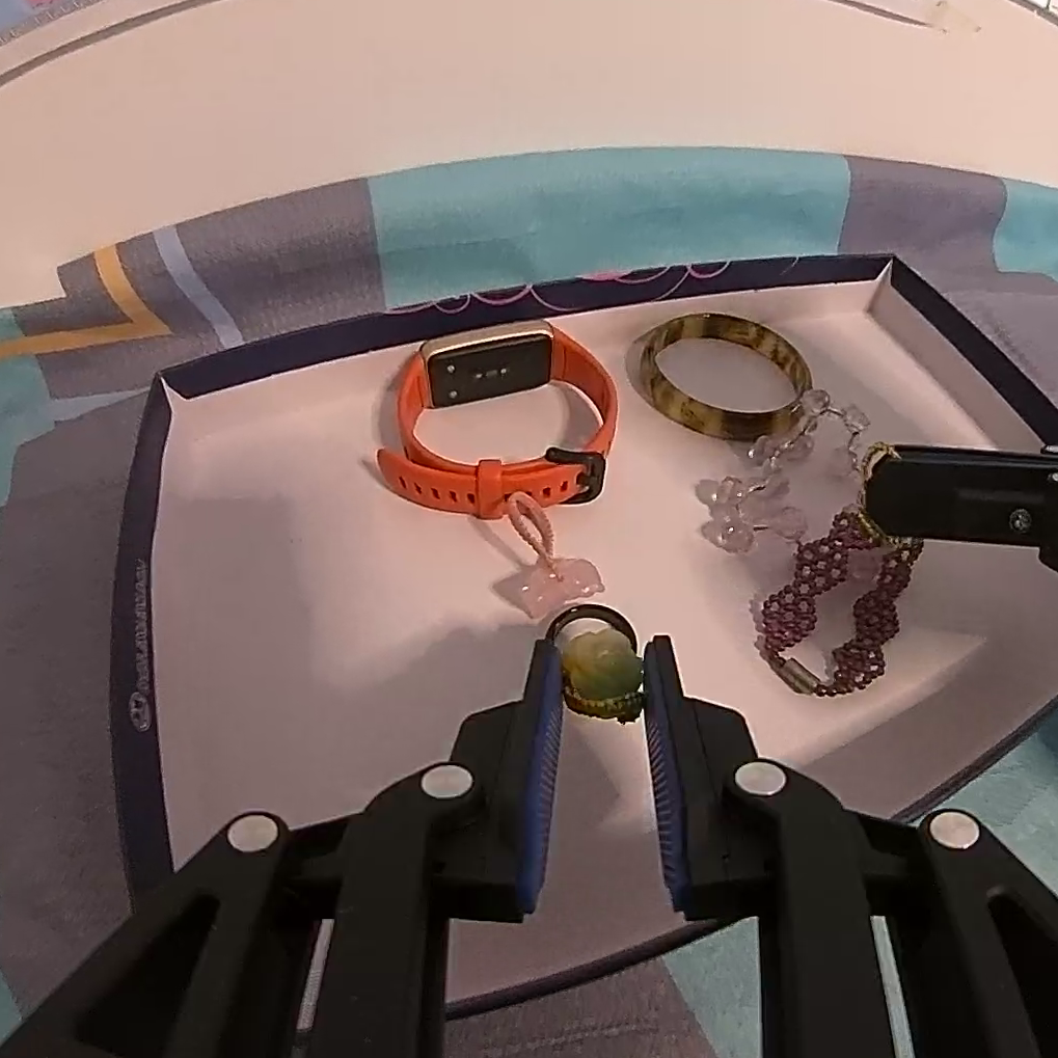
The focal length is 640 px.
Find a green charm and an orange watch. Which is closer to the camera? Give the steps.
Green charm: pixel (600, 662), depth ≈ 12.3 cm
Orange watch: pixel (462, 368), depth ≈ 19.3 cm
Comparison: 12.3 < 19.3
Closer: green charm
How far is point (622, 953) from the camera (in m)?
0.09
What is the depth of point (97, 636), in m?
0.14
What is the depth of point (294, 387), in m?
0.19
